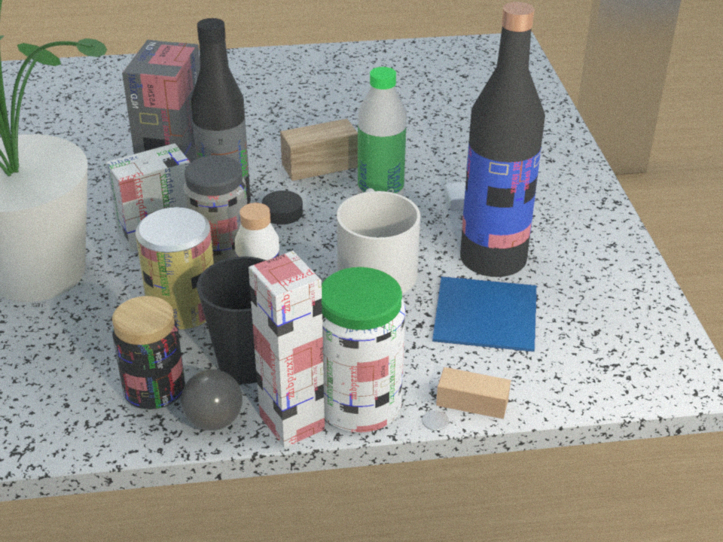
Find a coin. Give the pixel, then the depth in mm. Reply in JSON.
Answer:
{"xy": [435, 420], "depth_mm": 1026}

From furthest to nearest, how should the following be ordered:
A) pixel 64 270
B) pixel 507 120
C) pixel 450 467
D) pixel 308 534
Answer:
pixel 450 467 > pixel 308 534 > pixel 64 270 > pixel 507 120

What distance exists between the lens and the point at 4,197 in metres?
1.084

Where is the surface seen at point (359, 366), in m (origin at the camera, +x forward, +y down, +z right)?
(0.956, 0.084, -0.002)

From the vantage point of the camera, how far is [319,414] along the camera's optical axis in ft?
3.284

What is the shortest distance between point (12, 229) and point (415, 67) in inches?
27.98

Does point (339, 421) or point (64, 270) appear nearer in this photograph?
point (339, 421)

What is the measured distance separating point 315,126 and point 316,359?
1.569 ft

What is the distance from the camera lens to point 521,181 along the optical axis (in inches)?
44.37

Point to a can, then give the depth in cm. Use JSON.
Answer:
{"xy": [175, 260], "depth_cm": 106.7}

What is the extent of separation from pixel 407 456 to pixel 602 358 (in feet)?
0.760

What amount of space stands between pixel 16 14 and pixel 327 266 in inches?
96.87

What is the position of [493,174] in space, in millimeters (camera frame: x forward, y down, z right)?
(1120, -100, 137)

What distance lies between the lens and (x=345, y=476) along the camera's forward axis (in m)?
1.873

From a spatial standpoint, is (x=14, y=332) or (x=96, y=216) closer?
(x=14, y=332)

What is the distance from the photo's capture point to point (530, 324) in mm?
1133

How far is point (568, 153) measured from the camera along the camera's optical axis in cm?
140.4

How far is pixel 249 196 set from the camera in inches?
51.49

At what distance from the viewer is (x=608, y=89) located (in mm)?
2472
